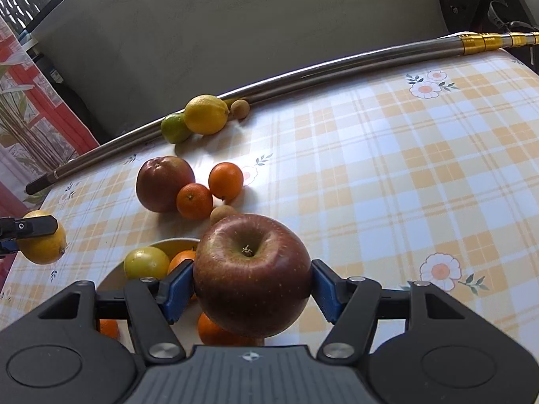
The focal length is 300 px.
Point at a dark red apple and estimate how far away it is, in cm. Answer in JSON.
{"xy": [252, 274], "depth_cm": 11.2}
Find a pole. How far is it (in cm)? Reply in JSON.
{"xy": [332, 71], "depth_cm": 37.1}
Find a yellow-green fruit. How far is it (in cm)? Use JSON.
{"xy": [147, 263], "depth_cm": 23.5}
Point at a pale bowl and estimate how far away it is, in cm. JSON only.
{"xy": [114, 278], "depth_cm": 26.9}
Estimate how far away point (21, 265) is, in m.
0.43
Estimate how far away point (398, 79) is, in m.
0.33
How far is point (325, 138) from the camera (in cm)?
31.1
